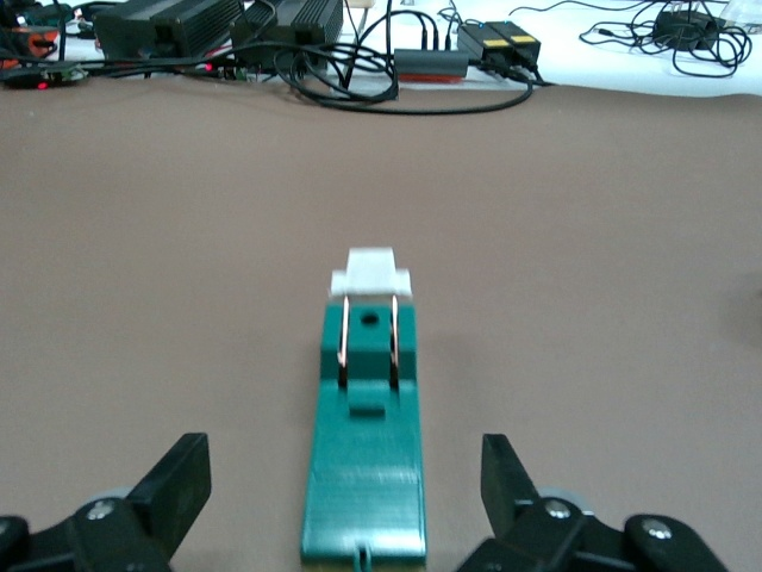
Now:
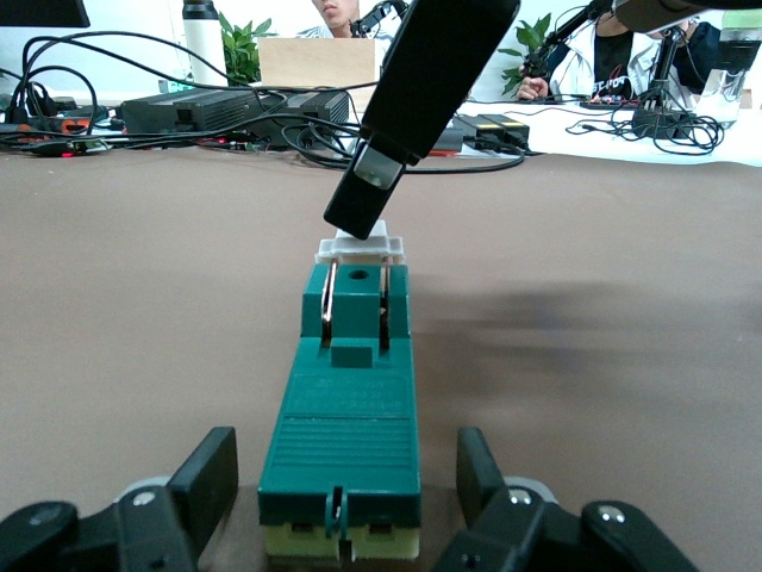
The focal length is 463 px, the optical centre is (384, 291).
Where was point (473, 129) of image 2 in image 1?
[479, 47]
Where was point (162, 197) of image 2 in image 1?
[156, 153]
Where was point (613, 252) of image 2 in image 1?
[612, 231]
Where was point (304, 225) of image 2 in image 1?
[306, 195]
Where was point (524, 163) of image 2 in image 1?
[531, 99]
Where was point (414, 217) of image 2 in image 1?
[417, 182]
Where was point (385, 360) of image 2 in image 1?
[395, 408]
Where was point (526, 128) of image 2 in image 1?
[537, 43]
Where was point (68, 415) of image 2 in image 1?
[119, 441]
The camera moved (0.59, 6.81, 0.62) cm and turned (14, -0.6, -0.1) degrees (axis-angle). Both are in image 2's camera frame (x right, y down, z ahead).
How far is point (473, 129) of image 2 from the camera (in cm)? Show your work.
Match in image 1: (479, 47)
Lens distortion: small
Corrected for the turn = (479, 47) rotated by (-14, 0.6, 0.1) degrees = (476, 177)
Disparity in y = 177 - 129 = 48 px
Pixels from centre = 177 - 291 = -114 px
Depth = (focal length * move down - pixels from centre * move ahead) / disparity = (463 * 6.81 - (-114) * 0.62) / 48 = (3153.03 - (-70.68)) / 48 = 3223.71 / 48 = 67.2 cm
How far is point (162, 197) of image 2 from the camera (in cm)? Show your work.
Match in image 1: (156, 153)
Lens distortion: small
Corrected for the turn = (156, 153) rotated by (-14, 0.6, 0.1) degrees = (171, 270)
Disparity in y = 270 - 197 = 73 px
Pixels from centre = 270 - 291 = -21 px
Depth = (focal length * move down - pixels from centre * move ahead) / disparity = (463 * 6.81 - (-21) * 0.62) / 73 = (3153.03 - (-13.02)) / 73 = 3166.05 / 73 = 43.4 cm
